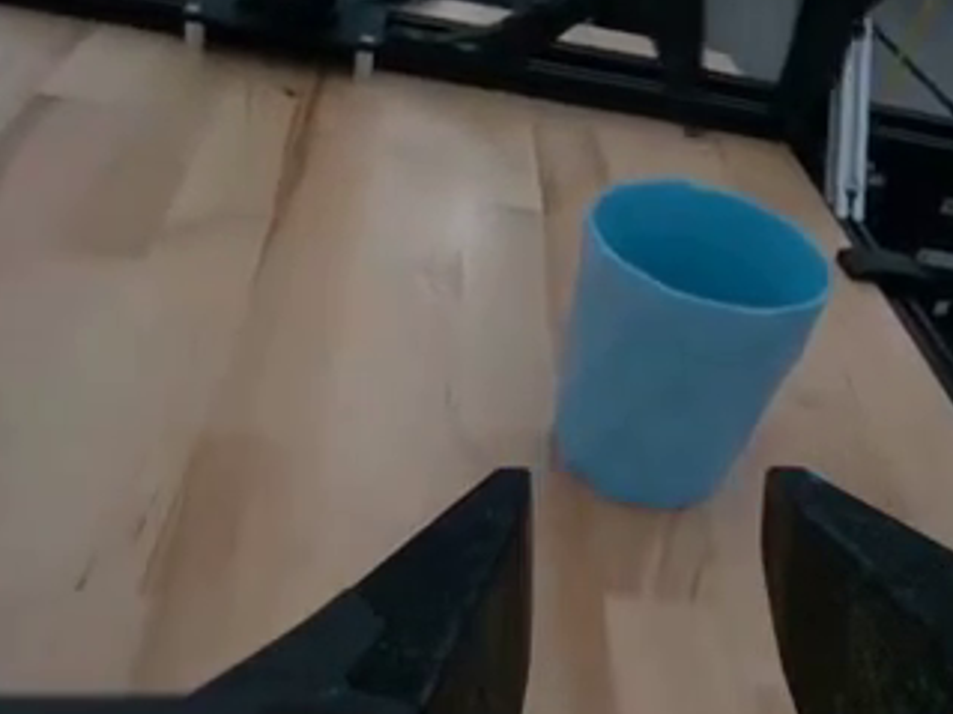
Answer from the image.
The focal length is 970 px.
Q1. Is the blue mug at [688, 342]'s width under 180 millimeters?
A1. yep

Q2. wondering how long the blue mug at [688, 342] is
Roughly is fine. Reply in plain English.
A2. At its longest, the blue mug at [688, 342] measures roughly 123 millimeters.

